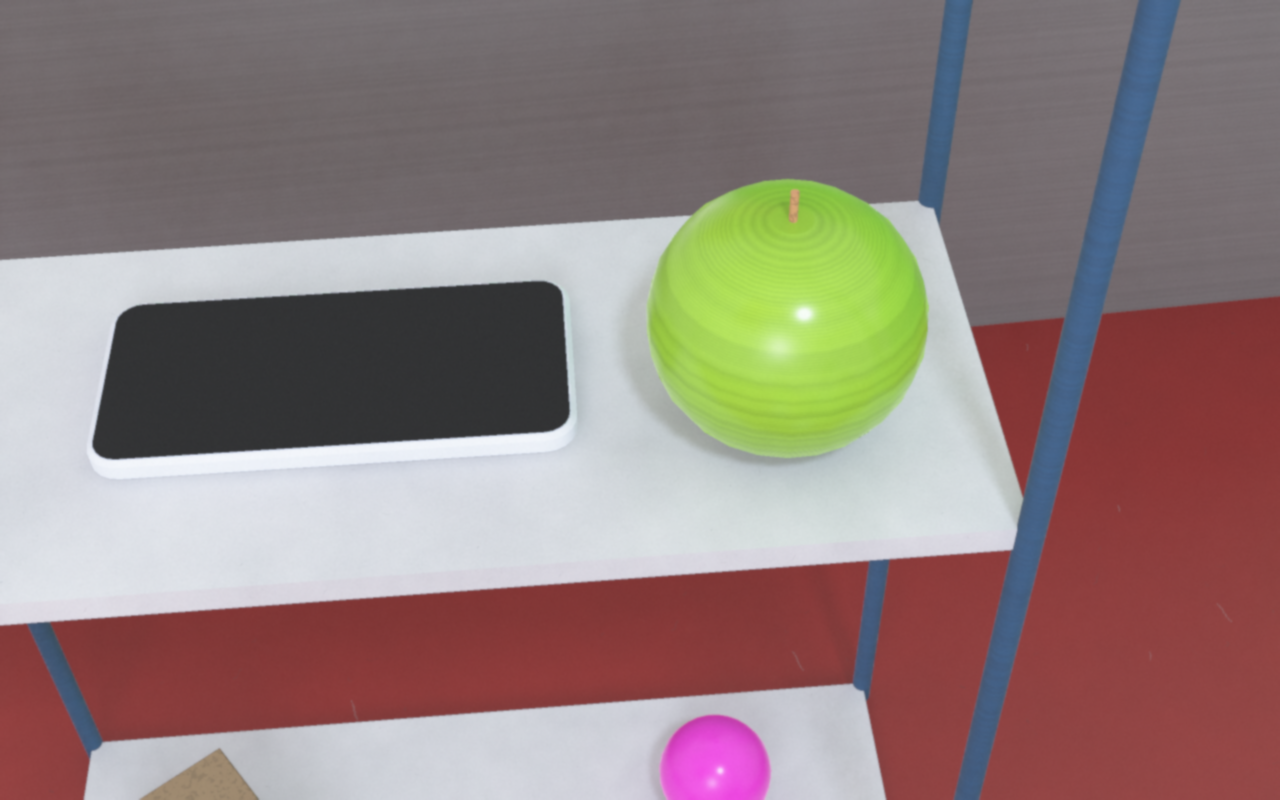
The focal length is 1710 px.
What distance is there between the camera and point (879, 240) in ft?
1.602

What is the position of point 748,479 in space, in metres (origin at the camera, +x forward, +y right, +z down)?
(0.521, 0.033, 0.024)

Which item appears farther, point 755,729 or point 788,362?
point 755,729

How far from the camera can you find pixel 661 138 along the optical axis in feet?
2.899

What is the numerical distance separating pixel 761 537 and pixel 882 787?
12.86 inches

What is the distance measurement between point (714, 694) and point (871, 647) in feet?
0.282

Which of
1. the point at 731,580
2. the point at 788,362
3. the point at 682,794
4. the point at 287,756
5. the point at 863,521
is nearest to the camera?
the point at 788,362

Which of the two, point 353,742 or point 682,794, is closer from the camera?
point 682,794

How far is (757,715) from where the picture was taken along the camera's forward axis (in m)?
0.819

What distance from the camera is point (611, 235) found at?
599 mm

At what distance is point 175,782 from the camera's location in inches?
29.35

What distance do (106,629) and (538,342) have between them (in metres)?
0.421

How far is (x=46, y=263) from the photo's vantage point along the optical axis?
23.36 inches

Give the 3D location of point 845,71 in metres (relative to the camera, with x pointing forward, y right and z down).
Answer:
(0.867, 0.104, -0.166)

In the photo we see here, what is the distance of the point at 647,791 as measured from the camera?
79.2 centimetres

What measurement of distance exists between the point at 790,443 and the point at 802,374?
27 mm

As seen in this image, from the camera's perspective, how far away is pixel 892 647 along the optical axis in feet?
2.811
